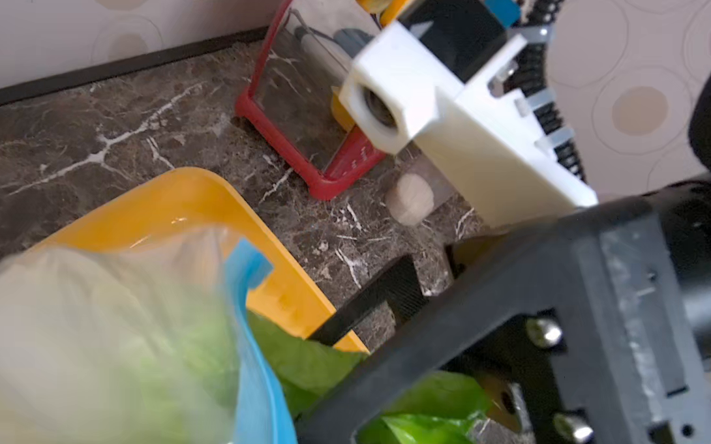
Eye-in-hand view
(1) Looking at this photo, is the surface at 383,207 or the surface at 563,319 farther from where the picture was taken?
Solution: the surface at 383,207
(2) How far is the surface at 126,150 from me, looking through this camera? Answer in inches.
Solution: about 19.6 inches
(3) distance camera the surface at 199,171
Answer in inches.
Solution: about 17.7 inches
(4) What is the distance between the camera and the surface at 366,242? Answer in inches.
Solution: about 24.0 inches
